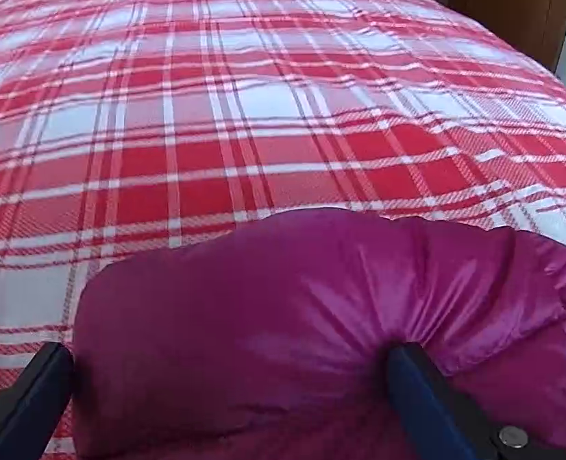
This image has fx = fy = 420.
<question>Where along the depth axis is the red-and-white plaid bedspread at pixel (101, 142), counting from the camera? Write null for anything that's not in the picture.</question>
<answer>331 mm</answer>
<question>What's the depth to the point at (157, 187)?</question>
<answer>289 mm</answer>
